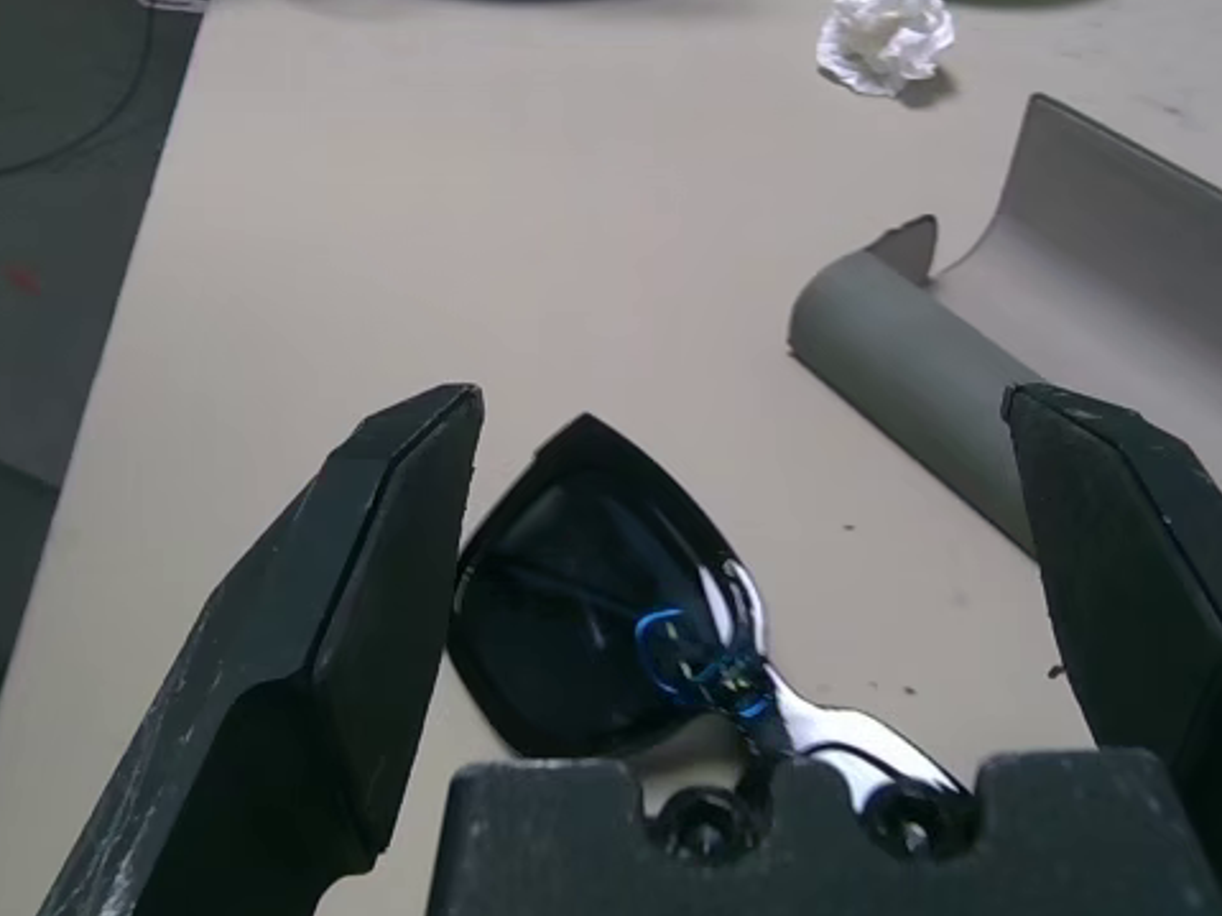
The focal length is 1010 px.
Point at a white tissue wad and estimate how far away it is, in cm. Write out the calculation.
Pixel: (883, 36)
Opposite edges: (835, 4), (934, 62)
Span in the image = √((934 − 835)² + (62 − 4)²) = 115 px
True span ≈ 4.1 cm
Distance from the camera = focal length × true span / span in the image = 1010 × 4.1 / 115 = 36.0 cm
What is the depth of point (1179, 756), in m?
0.08
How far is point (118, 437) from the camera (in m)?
0.22
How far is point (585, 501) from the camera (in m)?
0.20
